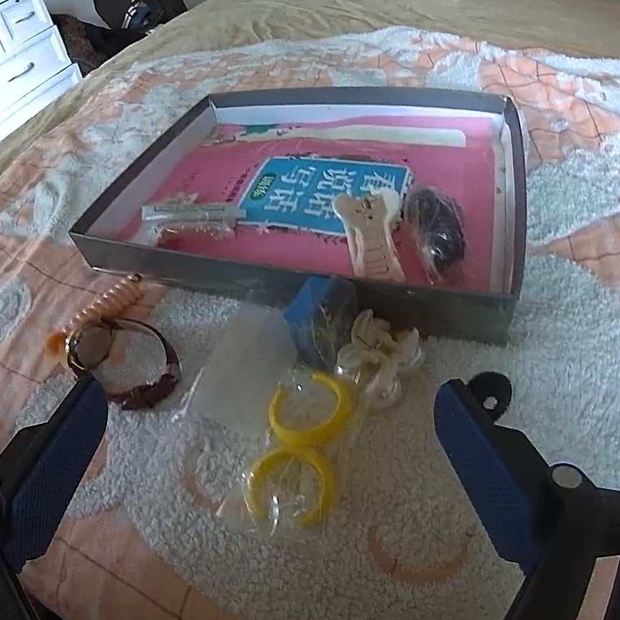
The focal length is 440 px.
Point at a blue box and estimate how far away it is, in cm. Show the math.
Position in the image: (314, 308)
Endpoints: (286, 307), (348, 332)
Apparent span = √((348 - 286)² + (332 - 307)²) = 67 px
True span ≈ 3.2 cm
Distance = focal length × true span / apparent span = 440 × 3.2 / 67 = 21.0 cm
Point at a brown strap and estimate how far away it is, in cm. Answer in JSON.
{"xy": [125, 360], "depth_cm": 25.3}
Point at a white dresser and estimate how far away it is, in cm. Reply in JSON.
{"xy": [3, 47], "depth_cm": 122.5}
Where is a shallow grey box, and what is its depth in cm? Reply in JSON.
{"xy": [275, 281], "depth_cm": 23.8}
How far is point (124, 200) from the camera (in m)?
0.354
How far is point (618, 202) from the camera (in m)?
0.239
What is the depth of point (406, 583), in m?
0.130
